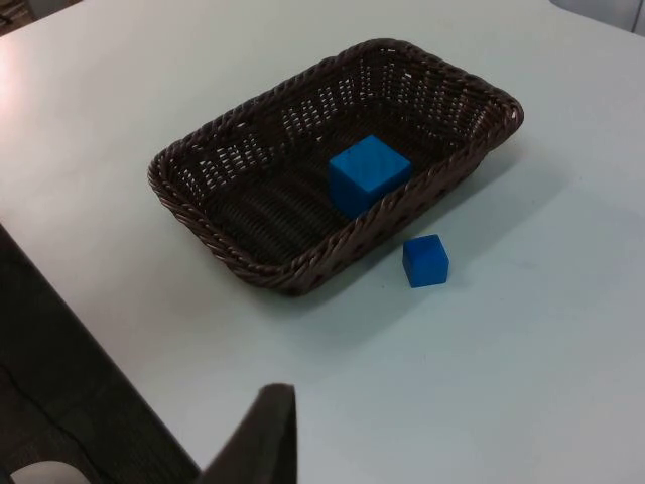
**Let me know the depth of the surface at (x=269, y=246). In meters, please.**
Roughly 0.530 meters from the viewpoint.

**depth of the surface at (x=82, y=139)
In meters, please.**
About 0.669 meters from the camera.

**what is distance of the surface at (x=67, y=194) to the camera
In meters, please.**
The camera is 0.611 meters from the surface at (x=67, y=194).

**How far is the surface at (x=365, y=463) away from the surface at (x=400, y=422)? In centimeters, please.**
Around 3.8 centimeters.

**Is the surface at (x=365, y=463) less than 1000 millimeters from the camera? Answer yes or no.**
Yes

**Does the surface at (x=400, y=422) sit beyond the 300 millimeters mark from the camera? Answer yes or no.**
Yes

